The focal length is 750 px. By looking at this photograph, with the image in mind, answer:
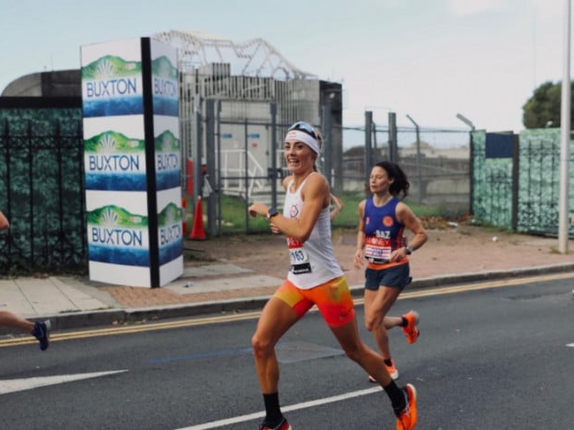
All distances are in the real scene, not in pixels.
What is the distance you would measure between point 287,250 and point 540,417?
33.8ft

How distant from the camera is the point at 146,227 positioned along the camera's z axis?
11520 mm

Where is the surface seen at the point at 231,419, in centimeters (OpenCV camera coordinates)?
(-43, 159, 583)

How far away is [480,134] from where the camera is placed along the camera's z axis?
22.5m

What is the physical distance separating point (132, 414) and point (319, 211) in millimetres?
2346

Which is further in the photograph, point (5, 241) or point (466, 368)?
point (5, 241)

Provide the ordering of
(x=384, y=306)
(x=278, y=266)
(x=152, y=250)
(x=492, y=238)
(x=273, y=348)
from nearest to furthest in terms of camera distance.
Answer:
(x=273, y=348)
(x=384, y=306)
(x=152, y=250)
(x=278, y=266)
(x=492, y=238)

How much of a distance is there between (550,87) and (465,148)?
47587 mm

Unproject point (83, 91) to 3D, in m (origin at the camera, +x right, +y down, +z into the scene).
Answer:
(-3.24, -1.96, 11.98)

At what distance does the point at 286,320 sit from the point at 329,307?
0.31 metres

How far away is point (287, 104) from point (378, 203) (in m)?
26.9

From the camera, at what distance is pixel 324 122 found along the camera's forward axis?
19.7 meters

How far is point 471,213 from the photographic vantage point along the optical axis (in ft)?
75.4

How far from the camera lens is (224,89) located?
3396cm

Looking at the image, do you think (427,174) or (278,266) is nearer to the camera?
(278,266)

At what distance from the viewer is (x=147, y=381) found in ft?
22.7

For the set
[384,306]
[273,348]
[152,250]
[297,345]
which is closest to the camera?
[273,348]

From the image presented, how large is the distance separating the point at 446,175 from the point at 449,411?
17151mm

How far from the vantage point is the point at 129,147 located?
1152cm

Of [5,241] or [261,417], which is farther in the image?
[5,241]

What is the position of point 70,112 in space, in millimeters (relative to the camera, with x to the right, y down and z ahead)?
(-3750, -1788, 13048)

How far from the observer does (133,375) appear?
710 cm

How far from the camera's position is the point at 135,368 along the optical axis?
735 centimetres
